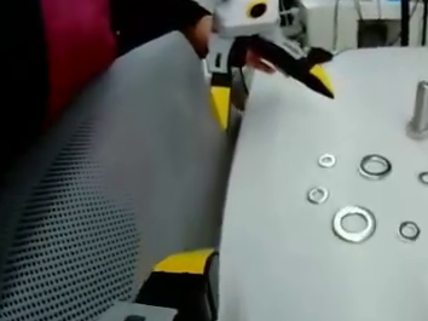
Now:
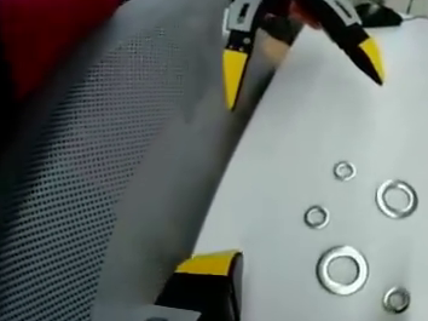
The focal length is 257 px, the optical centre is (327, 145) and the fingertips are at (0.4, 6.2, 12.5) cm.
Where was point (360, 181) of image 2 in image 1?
[341, 163]
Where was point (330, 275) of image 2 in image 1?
[346, 229]
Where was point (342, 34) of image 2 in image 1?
[294, 67]
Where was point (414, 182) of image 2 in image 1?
[382, 152]
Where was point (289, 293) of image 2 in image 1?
[316, 254]
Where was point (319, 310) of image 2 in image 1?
[347, 258]
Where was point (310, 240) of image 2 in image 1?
[318, 211]
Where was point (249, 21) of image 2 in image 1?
[225, 65]
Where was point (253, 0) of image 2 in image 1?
[223, 50]
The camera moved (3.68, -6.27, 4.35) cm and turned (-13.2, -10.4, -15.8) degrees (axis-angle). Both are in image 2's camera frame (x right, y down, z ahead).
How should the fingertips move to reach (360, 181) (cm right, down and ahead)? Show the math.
In image 1: (341, 163)
Lens distortion: small
Without the rotation = (341, 163) rotated by (13.2, 10.4, 15.8) degrees = (391, 114)
Shift in y = 114 − 181 = -67 px
Pixels from centre = 114 − 145 = -31 px
Depth = (focal length × move down − pixels from centre × move ahead) ÷ shift = (257 × (-6.27) − (-31) × 4.35) ÷ (-67) = (-1611.39 − (-134.85)) ÷ (-67) = -1476.54 ÷ (-67) = 22.0 cm
Right of the camera = (x − centre x) × depth ÷ focal length = (360 − 327) × 22.0 ÷ 257 = 2.8 cm
Down from the camera = (y − centre y) × depth ÷ focal length = (181 − 145) × 22.0 ÷ 257 = 3.1 cm
Offset = (right, down, depth) − fingertips = (2.8, 3.1, 22.0) − (0.4, 6.2, 12.5) = (2.4, -3.1, 9.5) cm
Between the fingers? no
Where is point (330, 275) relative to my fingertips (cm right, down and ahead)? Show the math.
In image 1: (346, 229)
Lens distortion: too large to triangulate
Estimated depth ≈ 16.4 cm
Right of the camera ≈ 0.2 cm
Down from the camera ≈ 9.1 cm
Offset = (right, down, depth) − fingertips = (0.2, 9.1, 16.4) − (0.4, 6.2, 12.5) = (-0.2, 2.9, 3.9) cm
Between the fingers? no
